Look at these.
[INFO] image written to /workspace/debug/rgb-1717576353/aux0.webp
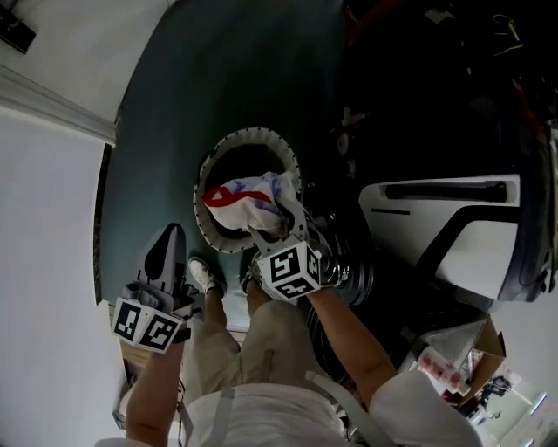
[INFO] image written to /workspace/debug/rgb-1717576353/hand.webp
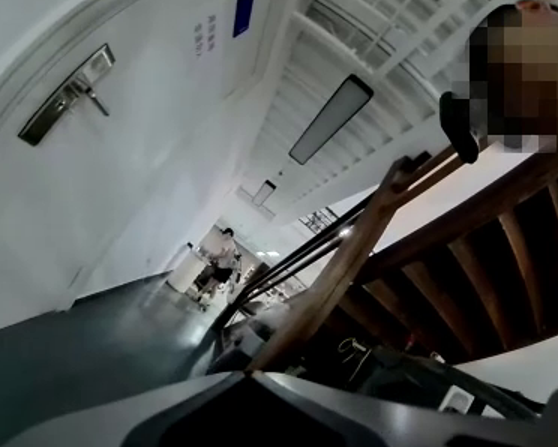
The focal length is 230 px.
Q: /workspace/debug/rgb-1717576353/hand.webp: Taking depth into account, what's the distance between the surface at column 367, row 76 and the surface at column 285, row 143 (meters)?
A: 1.57 m.
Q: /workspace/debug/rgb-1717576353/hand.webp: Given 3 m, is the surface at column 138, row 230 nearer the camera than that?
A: Yes.
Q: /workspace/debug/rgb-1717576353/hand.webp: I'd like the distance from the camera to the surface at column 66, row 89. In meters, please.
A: 0.39 m.
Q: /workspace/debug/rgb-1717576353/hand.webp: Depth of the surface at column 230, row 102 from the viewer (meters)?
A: 1.45 m.
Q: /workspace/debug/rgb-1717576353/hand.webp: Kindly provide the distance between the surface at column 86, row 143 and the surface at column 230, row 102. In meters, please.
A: 1.07 m.
